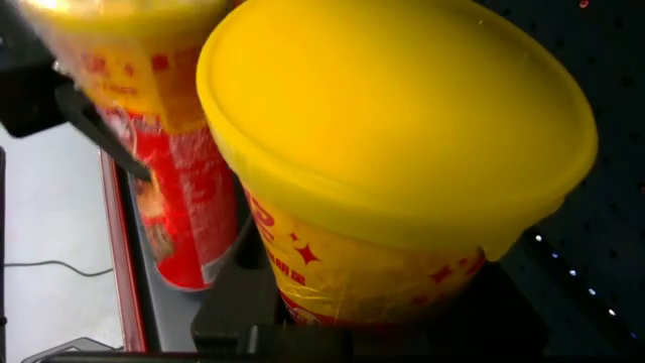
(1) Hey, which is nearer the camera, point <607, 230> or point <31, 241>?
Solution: point <607, 230>
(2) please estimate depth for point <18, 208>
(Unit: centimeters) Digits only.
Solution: 119.5
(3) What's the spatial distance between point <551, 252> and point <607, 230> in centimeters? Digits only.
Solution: 4.5
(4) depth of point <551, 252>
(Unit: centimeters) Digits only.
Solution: 25.8
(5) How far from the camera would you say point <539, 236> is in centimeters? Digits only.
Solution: 26.5
